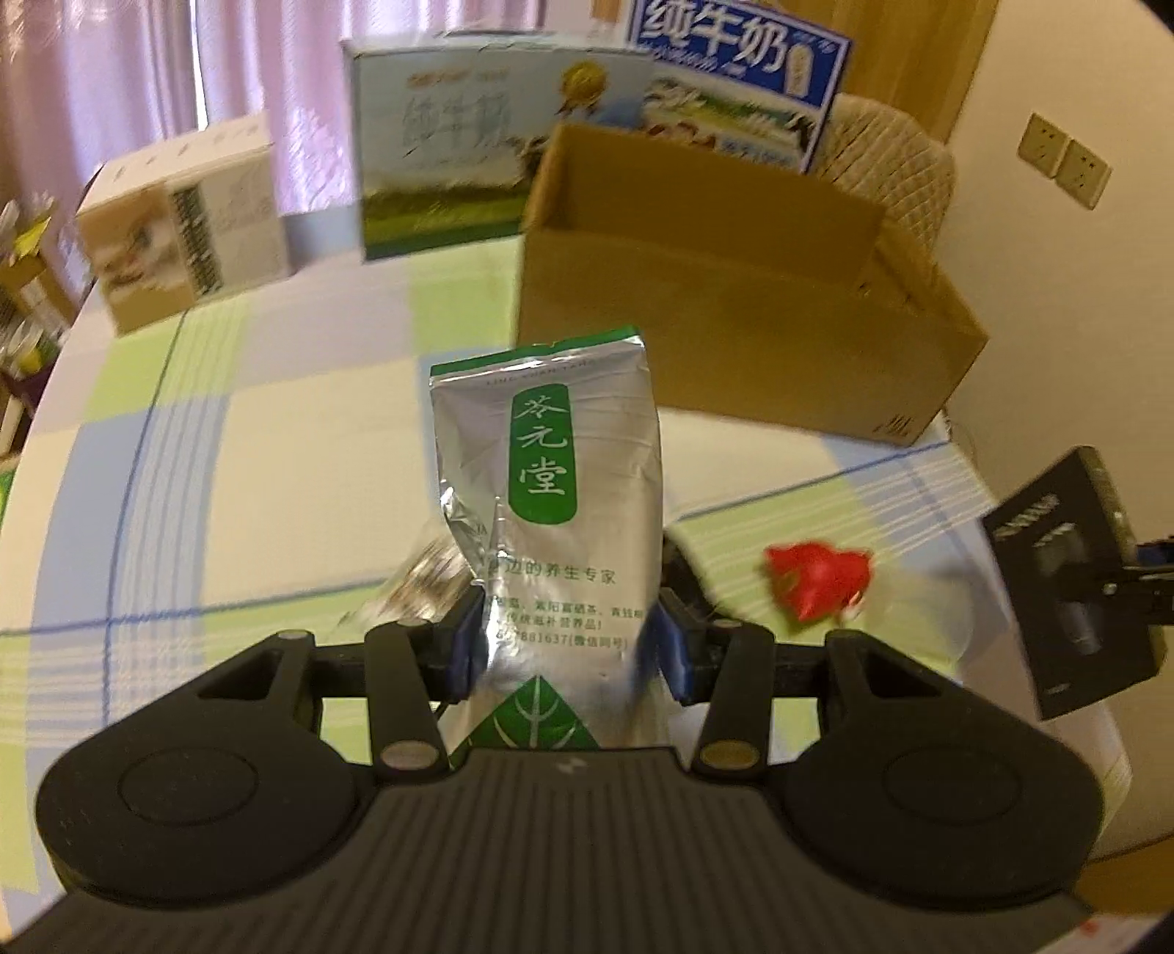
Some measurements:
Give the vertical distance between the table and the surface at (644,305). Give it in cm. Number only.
8.8
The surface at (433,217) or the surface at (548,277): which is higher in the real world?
surface at (548,277)
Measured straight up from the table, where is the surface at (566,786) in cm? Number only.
20.4
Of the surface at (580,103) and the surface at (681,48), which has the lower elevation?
surface at (580,103)
